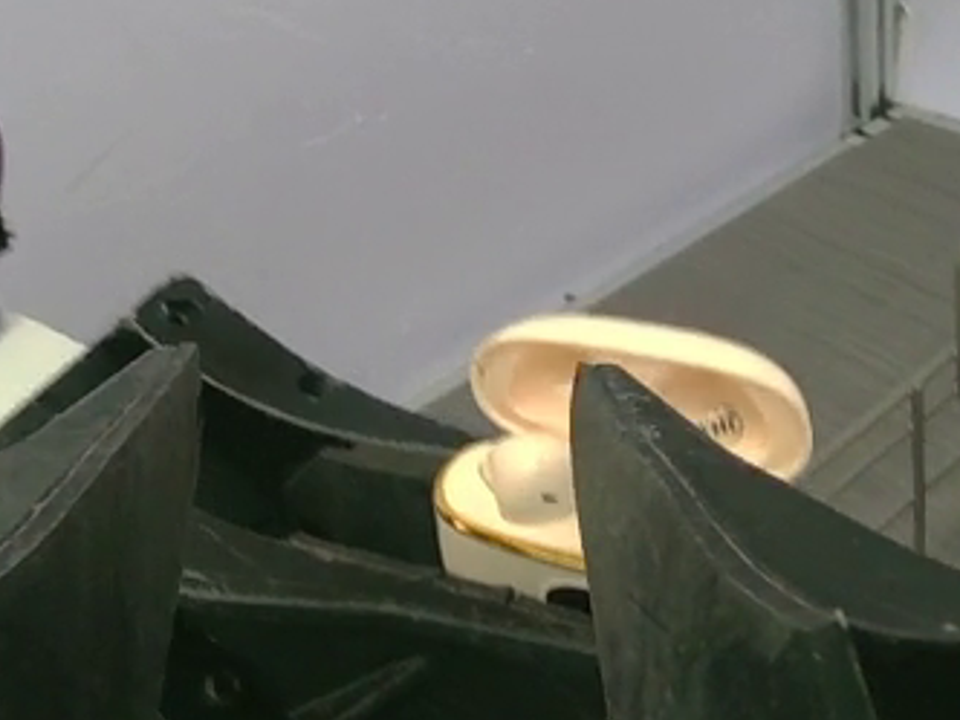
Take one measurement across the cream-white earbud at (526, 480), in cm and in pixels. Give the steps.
True size ≈ 1.3 cm
Edge pixels: (526, 435), (526, 521)
Apparent size = 521 − 435 = 86 px
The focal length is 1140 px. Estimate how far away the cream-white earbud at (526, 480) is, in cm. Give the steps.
Depth = focal length × true size ÷ apparent size = 1140 × 1.3 ÷ 86 = 17.2 cm
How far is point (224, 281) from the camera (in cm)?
70.8
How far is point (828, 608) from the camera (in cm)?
7.0
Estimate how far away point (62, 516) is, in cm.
9.2
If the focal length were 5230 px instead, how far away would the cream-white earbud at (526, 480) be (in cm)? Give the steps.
Depth = focal length × true size ÷ apparent size = 5230 × 1.3 ÷ 86 = 79.1 cm
